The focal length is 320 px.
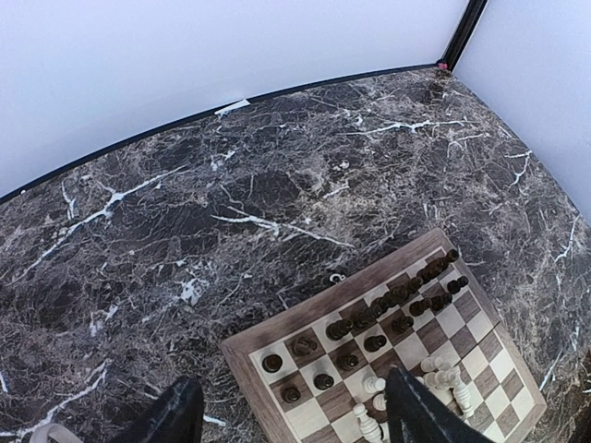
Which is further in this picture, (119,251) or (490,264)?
(490,264)

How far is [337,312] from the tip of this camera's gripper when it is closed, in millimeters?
213

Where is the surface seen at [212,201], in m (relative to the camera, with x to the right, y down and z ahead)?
(-0.091, -0.026, 0.379)

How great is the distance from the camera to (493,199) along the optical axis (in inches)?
17.36

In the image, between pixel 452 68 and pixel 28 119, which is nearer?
pixel 28 119

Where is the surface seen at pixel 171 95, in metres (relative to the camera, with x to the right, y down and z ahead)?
(-0.174, -0.190, 0.425)

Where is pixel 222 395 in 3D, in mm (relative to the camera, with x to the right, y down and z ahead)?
(-63, 166, 270)

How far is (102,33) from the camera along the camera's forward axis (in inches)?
11.48

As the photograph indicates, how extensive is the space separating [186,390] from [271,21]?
47.7 centimetres

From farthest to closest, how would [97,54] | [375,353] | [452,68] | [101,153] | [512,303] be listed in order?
1. [452,68]
2. [101,153]
3. [512,303]
4. [97,54]
5. [375,353]

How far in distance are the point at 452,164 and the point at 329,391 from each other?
1.302ft

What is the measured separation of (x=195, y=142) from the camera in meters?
0.424

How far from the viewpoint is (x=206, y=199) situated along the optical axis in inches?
14.91

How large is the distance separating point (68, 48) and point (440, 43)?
77.3 centimetres

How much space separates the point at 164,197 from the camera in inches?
14.70

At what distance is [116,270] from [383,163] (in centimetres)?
38.2

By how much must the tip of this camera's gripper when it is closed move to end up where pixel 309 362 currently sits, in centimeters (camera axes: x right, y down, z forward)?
(1.8, 7.3, 17.8)

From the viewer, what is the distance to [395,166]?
44.4 cm

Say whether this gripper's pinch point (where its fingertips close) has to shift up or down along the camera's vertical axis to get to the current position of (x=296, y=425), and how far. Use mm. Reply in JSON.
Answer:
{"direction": "down", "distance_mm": 124}

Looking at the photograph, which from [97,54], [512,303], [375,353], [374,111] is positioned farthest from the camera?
[374,111]

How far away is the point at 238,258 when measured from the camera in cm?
34.5

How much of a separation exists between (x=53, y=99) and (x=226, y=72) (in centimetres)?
25.9

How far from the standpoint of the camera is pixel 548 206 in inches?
18.01

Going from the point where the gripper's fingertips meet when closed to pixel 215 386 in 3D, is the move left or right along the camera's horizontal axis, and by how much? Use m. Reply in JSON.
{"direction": "left", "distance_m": 0.072}

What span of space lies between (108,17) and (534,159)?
0.781 metres

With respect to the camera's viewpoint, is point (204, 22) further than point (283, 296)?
Yes

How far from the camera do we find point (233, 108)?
0.469 m
